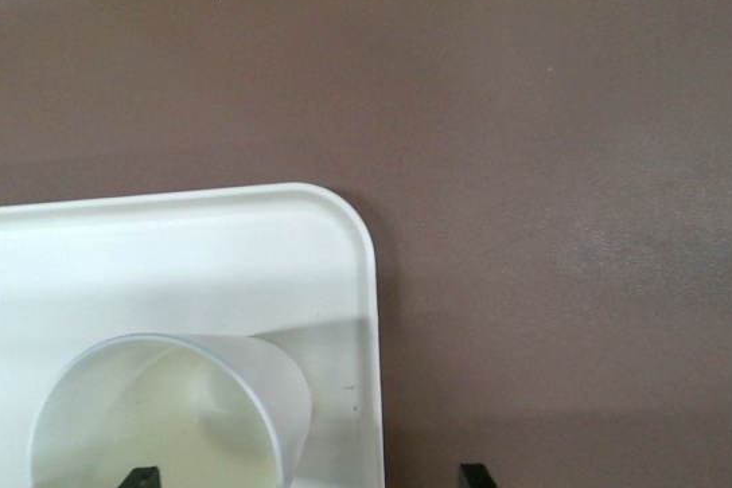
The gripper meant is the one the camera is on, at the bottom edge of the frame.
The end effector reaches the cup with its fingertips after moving 4.7 cm left, 0.1 cm up and 5.9 cm forward.
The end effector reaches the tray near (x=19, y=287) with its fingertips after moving 14.1 cm left, 5.0 cm up and 8.6 cm forward.
